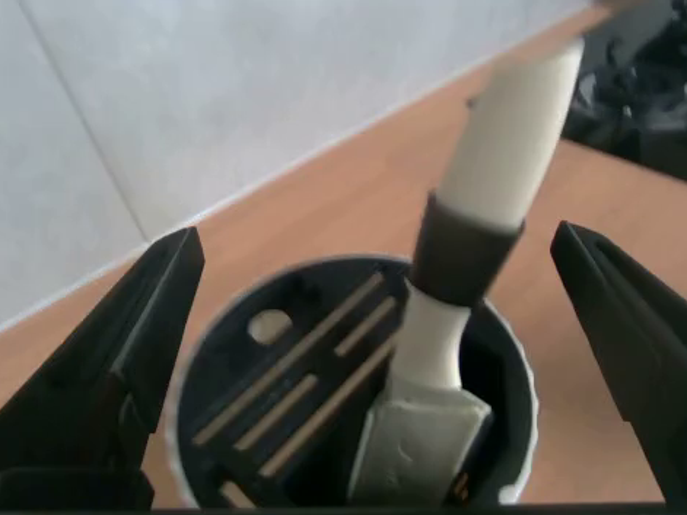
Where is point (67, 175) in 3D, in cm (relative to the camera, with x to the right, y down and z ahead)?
(-29.0, -8.6, 49.6)

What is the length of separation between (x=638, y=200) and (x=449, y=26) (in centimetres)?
40.9

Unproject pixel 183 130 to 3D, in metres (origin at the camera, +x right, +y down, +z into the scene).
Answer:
(-0.190, -0.150, 0.561)

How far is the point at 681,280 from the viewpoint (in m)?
0.451

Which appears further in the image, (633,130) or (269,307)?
(633,130)

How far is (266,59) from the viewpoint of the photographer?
1.933 ft

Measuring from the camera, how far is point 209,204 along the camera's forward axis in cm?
63.4

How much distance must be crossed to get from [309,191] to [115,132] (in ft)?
0.806

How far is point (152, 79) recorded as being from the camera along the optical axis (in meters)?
0.508

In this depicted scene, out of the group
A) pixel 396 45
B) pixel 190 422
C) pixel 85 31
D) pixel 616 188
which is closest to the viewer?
pixel 190 422

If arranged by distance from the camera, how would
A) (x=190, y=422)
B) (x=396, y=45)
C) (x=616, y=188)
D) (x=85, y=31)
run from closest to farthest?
(x=190, y=422), (x=85, y=31), (x=616, y=188), (x=396, y=45)

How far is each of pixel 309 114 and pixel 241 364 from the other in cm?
54.3

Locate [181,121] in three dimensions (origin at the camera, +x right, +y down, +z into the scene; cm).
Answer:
(-18.9, -15.8, 55.4)

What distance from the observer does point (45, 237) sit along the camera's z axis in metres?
0.511

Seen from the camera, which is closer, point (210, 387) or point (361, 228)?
point (210, 387)

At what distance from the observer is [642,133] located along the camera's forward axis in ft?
1.968

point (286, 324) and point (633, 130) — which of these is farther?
point (633, 130)

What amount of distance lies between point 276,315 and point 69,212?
40.9cm

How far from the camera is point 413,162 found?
662 mm

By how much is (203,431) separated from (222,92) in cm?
48.2

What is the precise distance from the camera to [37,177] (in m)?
0.477

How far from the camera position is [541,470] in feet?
1.150

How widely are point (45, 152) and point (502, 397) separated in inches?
19.19
